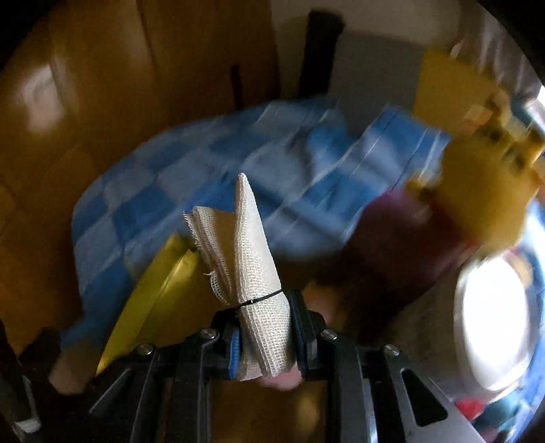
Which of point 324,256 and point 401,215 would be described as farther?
point 324,256

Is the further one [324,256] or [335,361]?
[324,256]

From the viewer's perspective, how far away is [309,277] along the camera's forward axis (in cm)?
24.0

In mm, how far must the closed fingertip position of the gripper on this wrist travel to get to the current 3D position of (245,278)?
43

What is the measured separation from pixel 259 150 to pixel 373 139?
0.937 feet

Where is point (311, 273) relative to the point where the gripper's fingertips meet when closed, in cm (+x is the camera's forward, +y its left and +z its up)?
(10.9, -5.0, -0.5)

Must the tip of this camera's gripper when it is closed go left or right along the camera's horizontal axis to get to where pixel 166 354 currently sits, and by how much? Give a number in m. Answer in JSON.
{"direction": "left", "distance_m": 0.042}

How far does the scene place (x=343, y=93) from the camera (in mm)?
668

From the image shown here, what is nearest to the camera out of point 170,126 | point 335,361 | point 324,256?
point 335,361

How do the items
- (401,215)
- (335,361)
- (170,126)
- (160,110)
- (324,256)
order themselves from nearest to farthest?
(335,361), (401,215), (324,256), (160,110), (170,126)

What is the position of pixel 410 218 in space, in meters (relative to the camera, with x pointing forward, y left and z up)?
(0.170, -0.140, 0.019)

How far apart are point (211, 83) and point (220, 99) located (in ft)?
0.358

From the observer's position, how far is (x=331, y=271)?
23.3 centimetres

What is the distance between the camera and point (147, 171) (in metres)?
0.523

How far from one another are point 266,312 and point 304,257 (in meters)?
0.217

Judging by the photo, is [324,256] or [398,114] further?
[398,114]

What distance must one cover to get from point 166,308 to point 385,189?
0.443 metres

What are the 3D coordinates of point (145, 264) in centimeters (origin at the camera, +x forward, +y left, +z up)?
(32.7, 21.8, -4.7)

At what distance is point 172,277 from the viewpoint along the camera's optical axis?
0.303 metres

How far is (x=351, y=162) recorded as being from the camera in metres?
0.416

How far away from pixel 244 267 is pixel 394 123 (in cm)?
57.1

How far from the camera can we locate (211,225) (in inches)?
4.51

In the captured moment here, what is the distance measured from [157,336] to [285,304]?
252mm

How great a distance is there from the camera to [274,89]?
1098mm

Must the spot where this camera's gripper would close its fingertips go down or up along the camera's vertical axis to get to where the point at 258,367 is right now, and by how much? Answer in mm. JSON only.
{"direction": "down", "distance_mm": 27}

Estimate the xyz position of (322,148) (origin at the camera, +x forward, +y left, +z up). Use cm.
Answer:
(43.7, -12.6, 20.4)

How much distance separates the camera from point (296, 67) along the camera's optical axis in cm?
93.8
